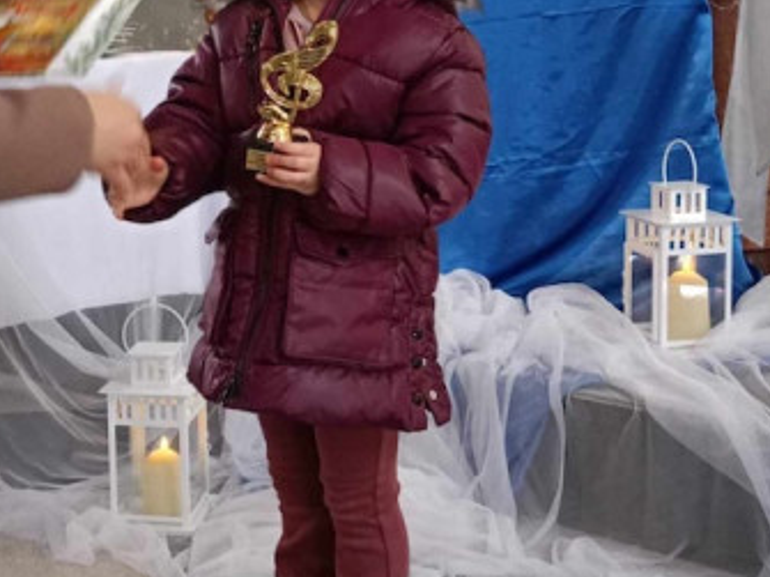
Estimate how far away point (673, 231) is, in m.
2.45
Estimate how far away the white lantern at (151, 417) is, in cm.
219.9
